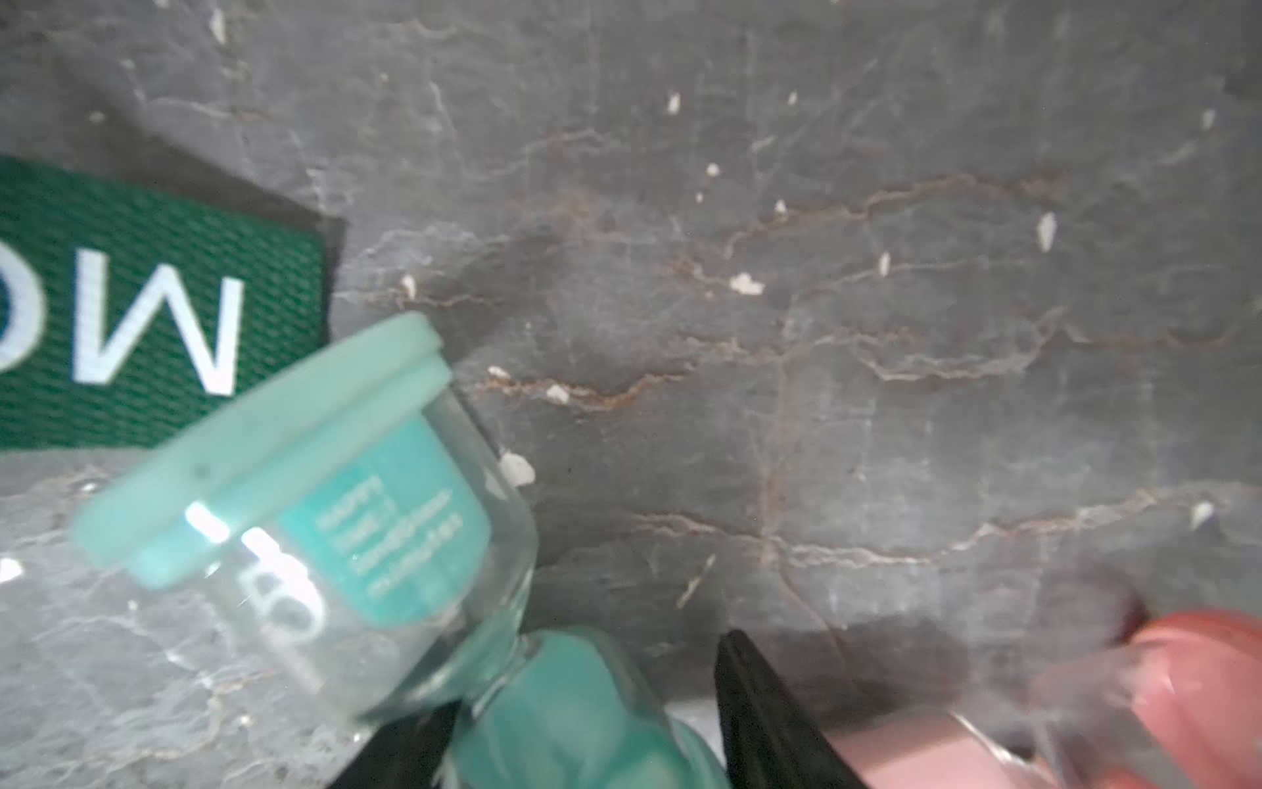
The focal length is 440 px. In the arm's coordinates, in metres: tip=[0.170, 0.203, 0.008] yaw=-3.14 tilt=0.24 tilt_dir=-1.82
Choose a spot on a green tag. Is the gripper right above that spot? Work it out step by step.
Green tag: at (164, 297)
Going straight down, the gripper lands at: (612, 638)
Gap right in the picture ~ -0.070 m
Gap up in the picture ~ 0.068 m
Picture right, in the arm's axes = (cos(yaw), sin(yaw)) = (cos(-3.14), sin(-3.14)) = (-1.000, -0.002)
Picture up, in the arm's axes = (-sin(yaw), cos(yaw)) = (0.002, -1.000)
Move = gap right * picture right + gap up * picture up = -0.070 * (-1.000, -0.002) + 0.068 * (0.002, -1.000) = (0.070, -0.068) m
Target = tip + move = (0.170, 0.203) + (0.070, -0.068) = (0.240, 0.135) m
Length of the move = sqrt(0.070**2 + (-0.068)**2) = 0.098 m
Lined up (within 0.02 m)? 0.098 >= 0.02, so no
